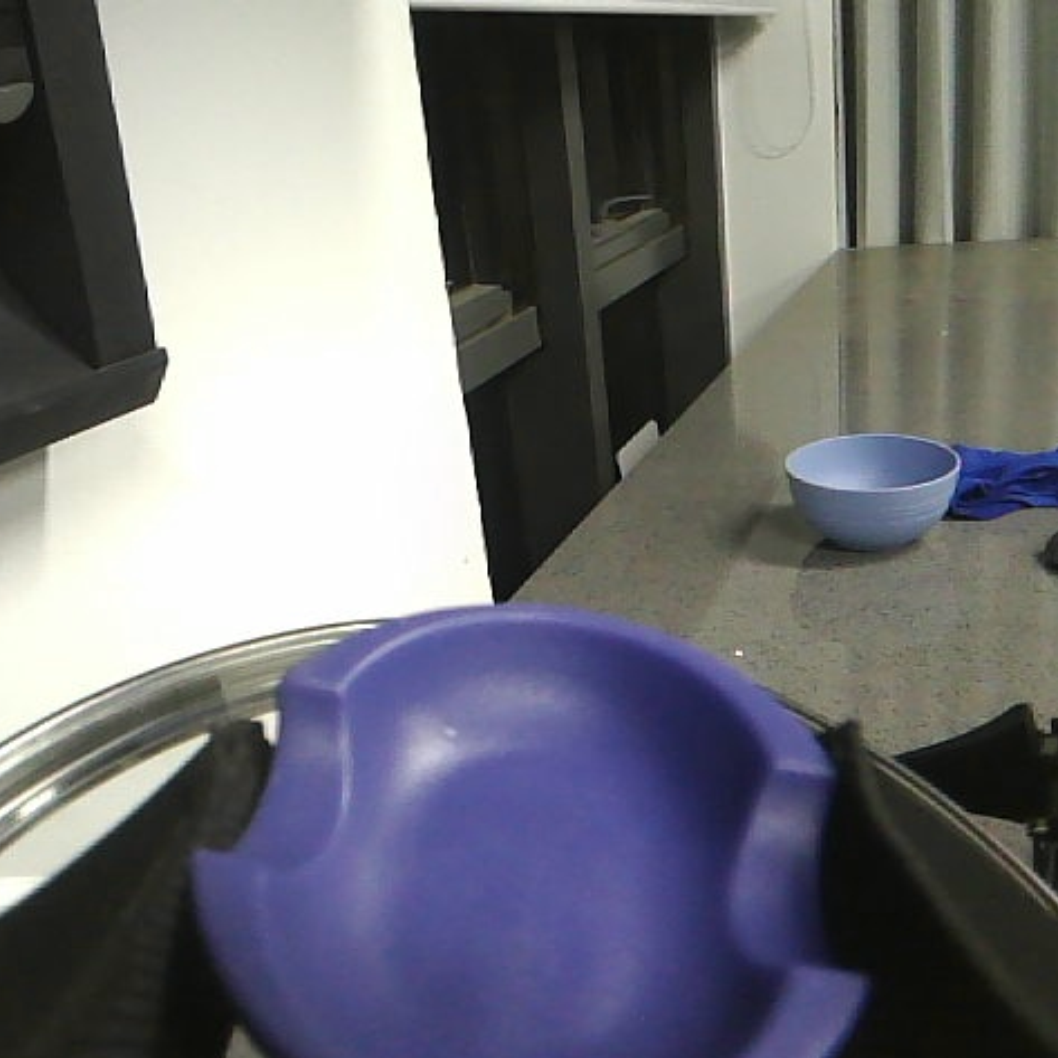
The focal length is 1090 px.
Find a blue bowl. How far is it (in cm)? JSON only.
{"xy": [882, 497], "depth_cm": 88.2}
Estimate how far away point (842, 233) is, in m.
2.339
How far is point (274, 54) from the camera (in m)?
0.619
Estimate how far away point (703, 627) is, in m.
0.851
